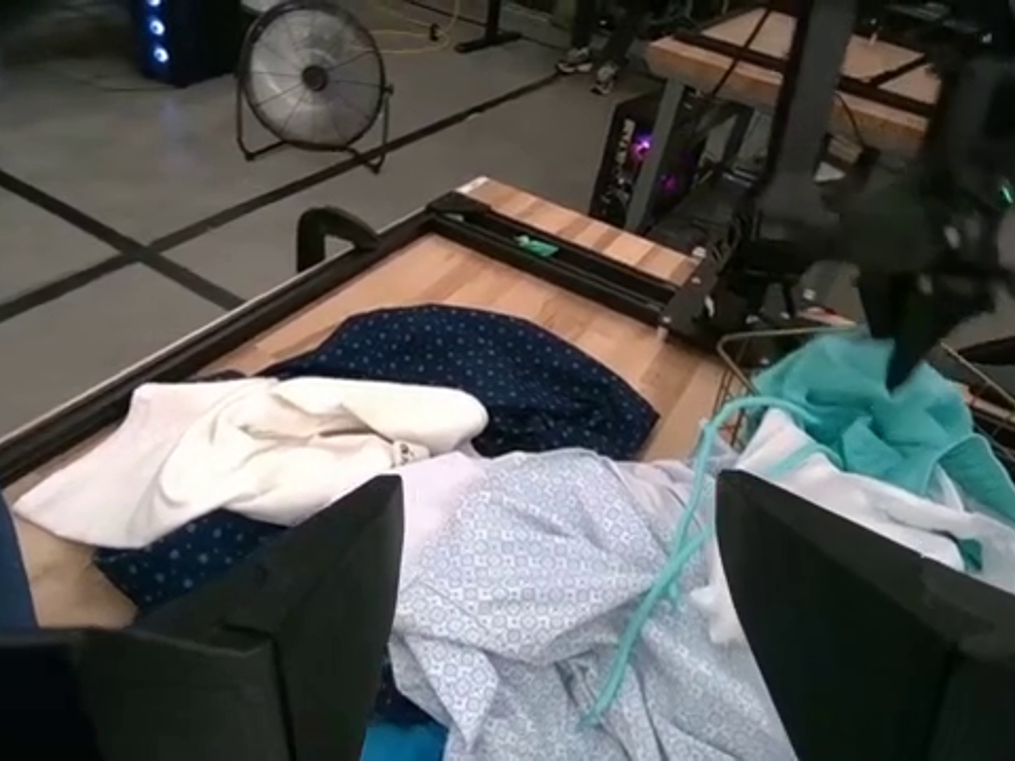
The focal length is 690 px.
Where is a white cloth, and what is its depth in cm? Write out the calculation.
Position in the image: (259, 444)
Opposite edges: (45, 480), (484, 415)
Size in the image = √((484 − 45)² + (480 − 415)²) = 444 px
Real size ≈ 30.8 cm
Distance = focal length × real size / size in the image = 690 × 30.8 / 444 = 47.9 cm
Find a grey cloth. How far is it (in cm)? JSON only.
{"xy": [546, 559], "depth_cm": 39.5}
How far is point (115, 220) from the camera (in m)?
2.389
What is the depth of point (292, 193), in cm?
275.1
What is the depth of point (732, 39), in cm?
203.6
